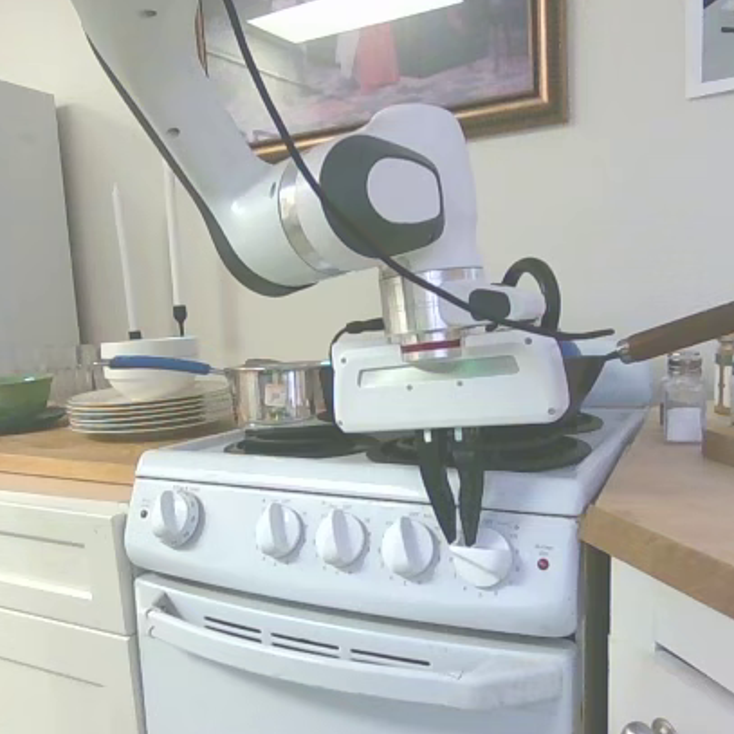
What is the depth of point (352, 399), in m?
0.618
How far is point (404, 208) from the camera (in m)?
0.489
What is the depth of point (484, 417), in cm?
56.1
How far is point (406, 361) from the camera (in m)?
0.589
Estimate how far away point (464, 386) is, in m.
0.566
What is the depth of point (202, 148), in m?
0.525
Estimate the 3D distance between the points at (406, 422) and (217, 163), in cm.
25.2
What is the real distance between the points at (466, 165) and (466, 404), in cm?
18.8
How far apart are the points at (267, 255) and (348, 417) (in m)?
0.163
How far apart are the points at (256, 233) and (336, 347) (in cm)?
14.4
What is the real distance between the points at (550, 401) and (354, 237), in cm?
19.1
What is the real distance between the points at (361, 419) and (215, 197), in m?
0.216
